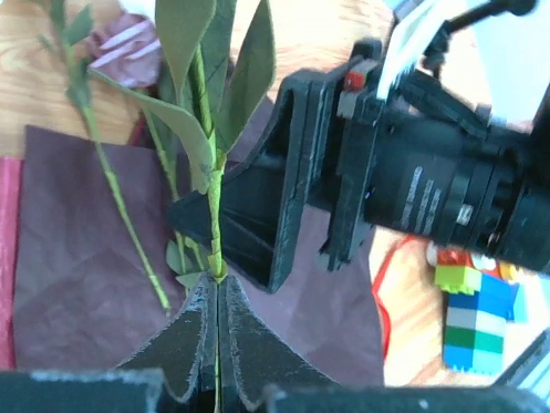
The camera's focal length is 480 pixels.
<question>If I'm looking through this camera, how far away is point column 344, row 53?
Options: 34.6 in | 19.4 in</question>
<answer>19.4 in</answer>
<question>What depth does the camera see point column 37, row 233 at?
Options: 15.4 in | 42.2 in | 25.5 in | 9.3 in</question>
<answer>9.3 in</answer>
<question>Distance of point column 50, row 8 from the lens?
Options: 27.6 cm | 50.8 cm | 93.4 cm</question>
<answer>27.6 cm</answer>
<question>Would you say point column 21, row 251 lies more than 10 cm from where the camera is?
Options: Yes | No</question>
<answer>Yes</answer>
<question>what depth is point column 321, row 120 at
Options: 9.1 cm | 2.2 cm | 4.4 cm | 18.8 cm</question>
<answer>18.8 cm</answer>
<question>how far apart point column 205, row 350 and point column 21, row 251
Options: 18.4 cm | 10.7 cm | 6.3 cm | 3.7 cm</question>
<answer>18.4 cm</answer>
